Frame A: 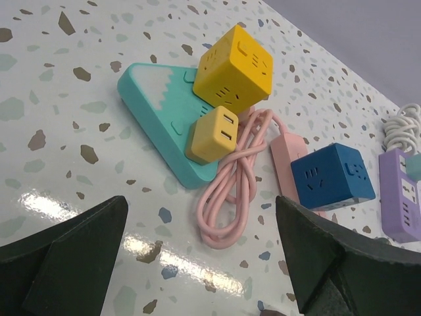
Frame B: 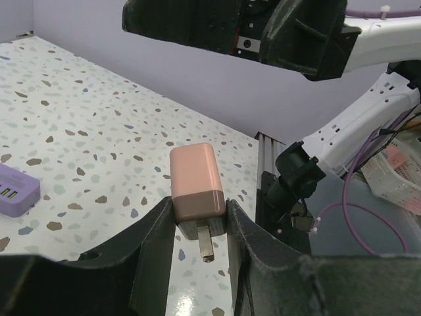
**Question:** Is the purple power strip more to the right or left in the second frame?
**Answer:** left

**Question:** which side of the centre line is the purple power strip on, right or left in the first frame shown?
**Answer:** right

